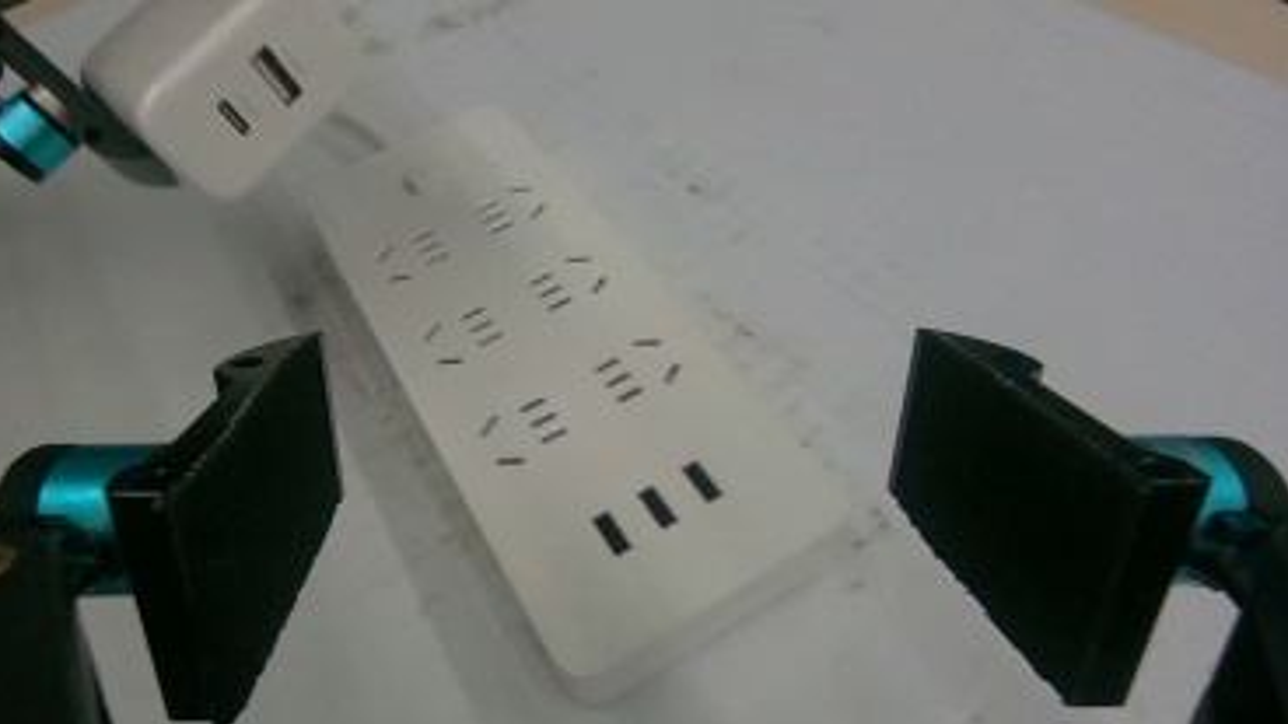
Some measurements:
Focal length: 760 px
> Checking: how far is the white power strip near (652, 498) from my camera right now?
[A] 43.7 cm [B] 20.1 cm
[B]
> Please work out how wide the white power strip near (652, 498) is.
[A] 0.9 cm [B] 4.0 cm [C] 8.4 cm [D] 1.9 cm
[C]
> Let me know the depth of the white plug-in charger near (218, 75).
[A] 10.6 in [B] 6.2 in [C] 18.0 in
[B]
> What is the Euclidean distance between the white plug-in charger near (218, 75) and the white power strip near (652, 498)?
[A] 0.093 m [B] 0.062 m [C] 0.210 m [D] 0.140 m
[D]
